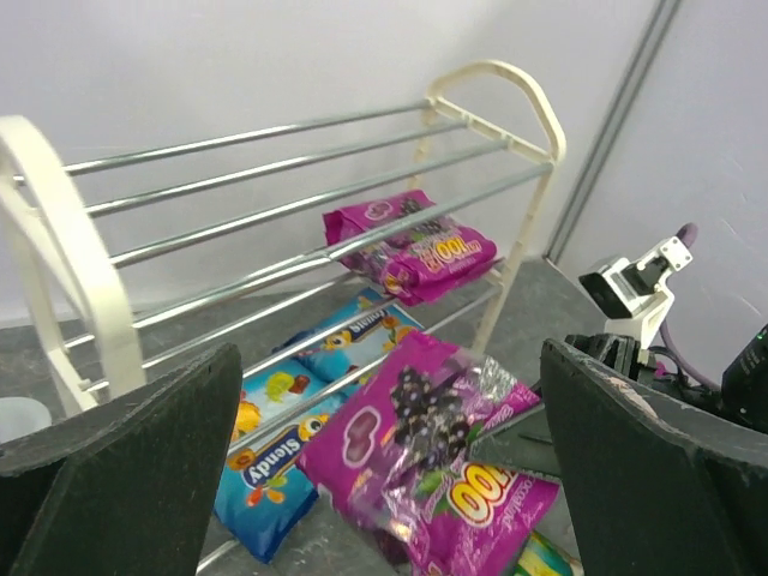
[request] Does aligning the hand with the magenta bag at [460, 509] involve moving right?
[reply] yep
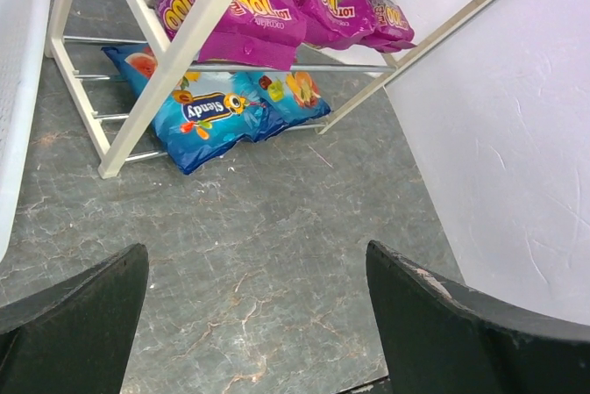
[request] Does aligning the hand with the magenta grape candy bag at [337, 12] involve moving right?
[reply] yep
